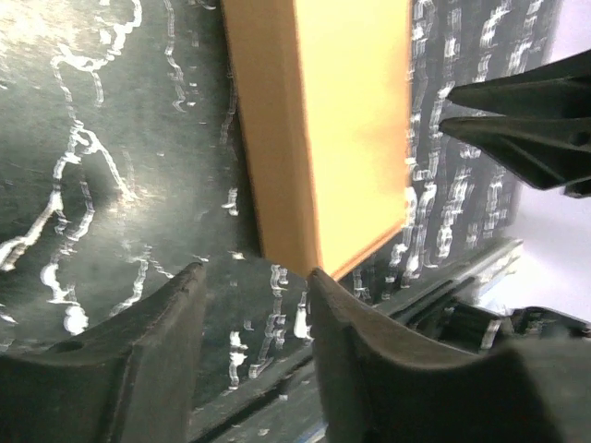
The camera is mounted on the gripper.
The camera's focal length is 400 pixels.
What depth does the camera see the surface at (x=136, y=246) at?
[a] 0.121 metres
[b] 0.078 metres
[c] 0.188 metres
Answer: c
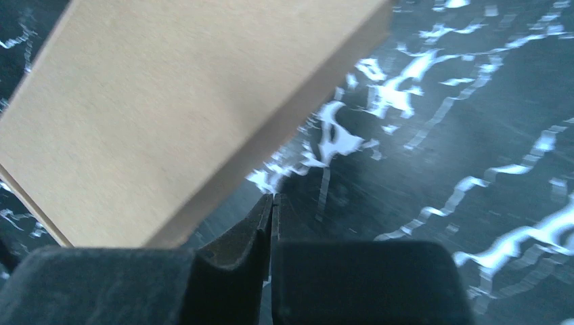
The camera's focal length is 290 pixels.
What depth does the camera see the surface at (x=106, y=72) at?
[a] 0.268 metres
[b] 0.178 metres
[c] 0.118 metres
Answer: c
